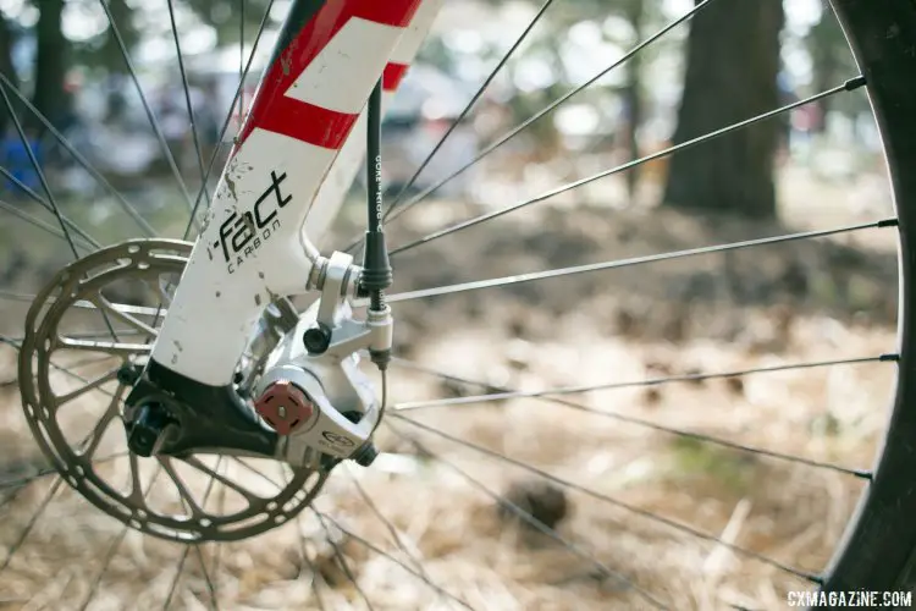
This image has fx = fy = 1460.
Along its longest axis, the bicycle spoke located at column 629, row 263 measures 28.6 cm.
